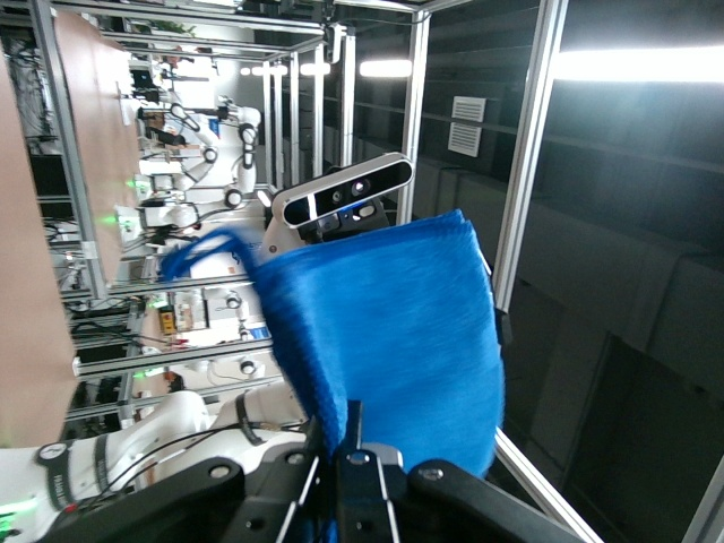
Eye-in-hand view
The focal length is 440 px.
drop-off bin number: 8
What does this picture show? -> A black gripper holds up a piece of blue fabric in a metal-framed workspace, with white robot arms and a camera behind it.
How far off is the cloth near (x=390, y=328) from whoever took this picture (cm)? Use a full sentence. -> From the lens, the cloth near (x=390, y=328) is about 18.5 centimetres away.
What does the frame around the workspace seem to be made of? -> It seems to be made of metal bars.
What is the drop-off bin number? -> Bin number 8
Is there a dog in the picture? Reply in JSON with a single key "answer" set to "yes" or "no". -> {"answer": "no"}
